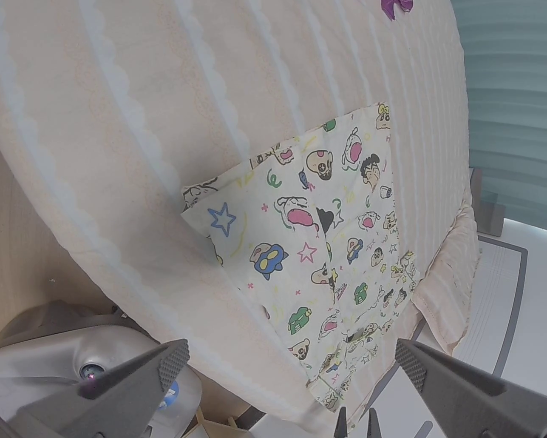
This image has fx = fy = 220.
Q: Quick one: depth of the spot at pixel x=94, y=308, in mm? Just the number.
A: 466
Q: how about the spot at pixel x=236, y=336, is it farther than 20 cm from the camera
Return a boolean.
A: True
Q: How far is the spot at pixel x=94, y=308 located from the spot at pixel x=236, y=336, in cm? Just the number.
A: 50
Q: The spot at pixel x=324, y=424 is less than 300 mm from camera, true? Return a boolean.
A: False
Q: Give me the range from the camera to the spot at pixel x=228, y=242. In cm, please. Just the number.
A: 19
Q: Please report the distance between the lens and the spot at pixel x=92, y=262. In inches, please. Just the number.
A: 6
